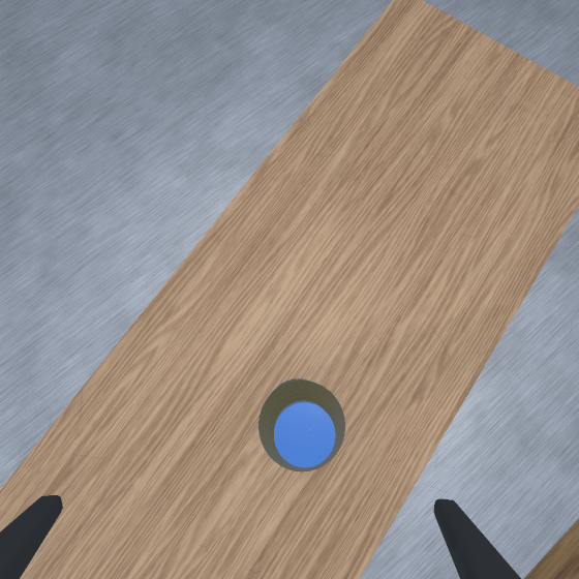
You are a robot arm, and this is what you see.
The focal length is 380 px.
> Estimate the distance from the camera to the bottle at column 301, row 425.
0.188 m.
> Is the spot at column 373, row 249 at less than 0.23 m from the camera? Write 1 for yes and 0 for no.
0
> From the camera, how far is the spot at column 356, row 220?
0.335 m.
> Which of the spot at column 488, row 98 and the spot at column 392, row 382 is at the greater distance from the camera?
The spot at column 488, row 98.
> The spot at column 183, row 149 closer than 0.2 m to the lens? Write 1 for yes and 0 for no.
0
